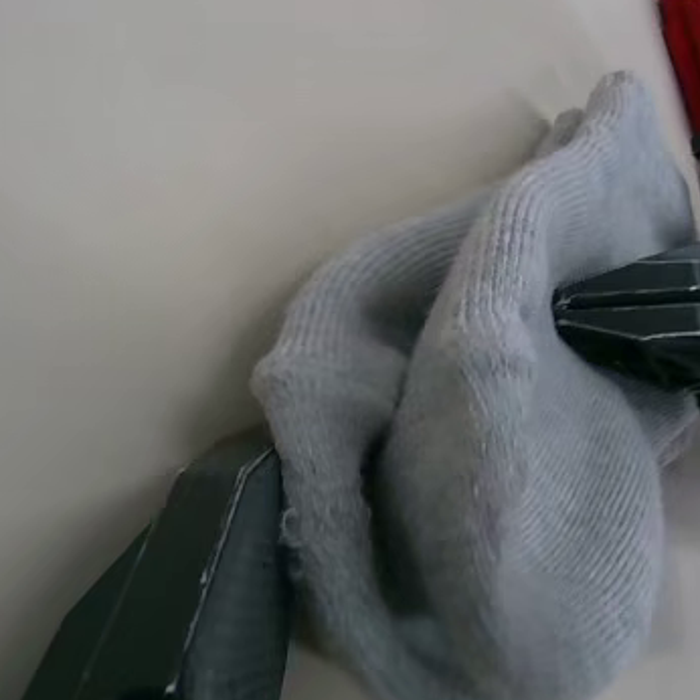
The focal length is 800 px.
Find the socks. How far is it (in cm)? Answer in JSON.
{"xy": [486, 500], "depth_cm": 8.2}
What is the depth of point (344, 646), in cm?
8.3
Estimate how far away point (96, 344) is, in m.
0.08
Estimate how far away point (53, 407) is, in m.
0.08
